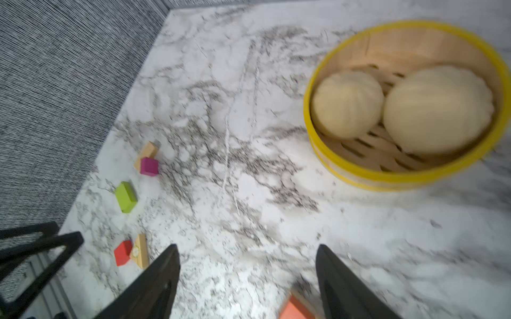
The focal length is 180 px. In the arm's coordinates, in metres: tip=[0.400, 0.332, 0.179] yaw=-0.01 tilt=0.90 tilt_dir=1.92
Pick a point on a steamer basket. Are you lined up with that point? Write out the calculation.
Steamer basket: at (387, 181)
Where the gripper would land, going straight down: (296, 236)
Gap right in the image ≈ 0.096 m
Gap up in the image ≈ 0.048 m
Image right, in the arm's axes = (cos(yaw), sin(yaw)) = (cos(-0.01), sin(-0.01)) = (1.000, -0.010)
Image up, in the arm's axes = (-sin(yaw), cos(yaw)) = (0.010, 1.000)
Move = gap right × image right + gap up × image up = 0.096 × (1.000, -0.010) + 0.048 × (0.010, 1.000) = (0.096, 0.047) m
Target = tip + move = (0.400, 0.332) + (0.096, 0.047) = (0.496, 0.379) m
Length of the move = √(0.096² + 0.047²) = 0.107 m
Lined up (within 0.02 m)? 0.107 ≥ 0.02, so no
